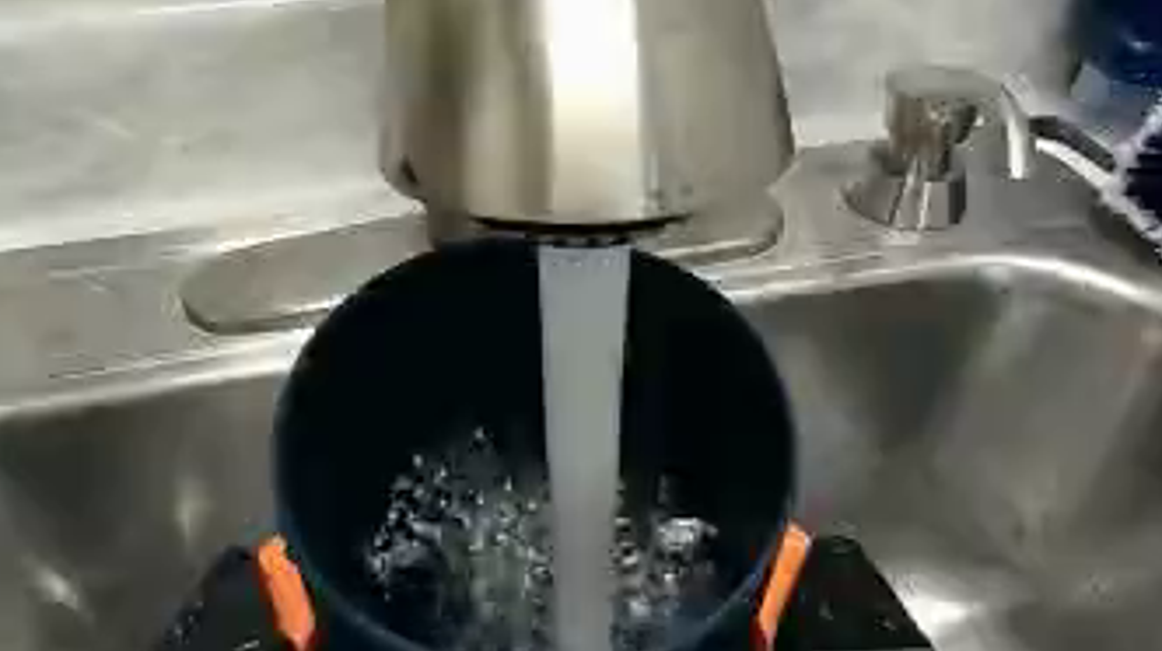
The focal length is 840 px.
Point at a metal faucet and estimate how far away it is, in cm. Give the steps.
Location: (936, 103)
Opposite edges: (920, 230), (975, 75)
Apparent span = sqrt((975 - 920)^2 + (230 - 75)^2) = 164 px
Actual span: about 6.8 cm
Distance = focal length * actual span / apparent span = 840 * 6.8 / 164 = 34.8 cm
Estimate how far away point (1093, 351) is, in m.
0.352
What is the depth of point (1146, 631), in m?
0.372
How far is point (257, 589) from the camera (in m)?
0.137
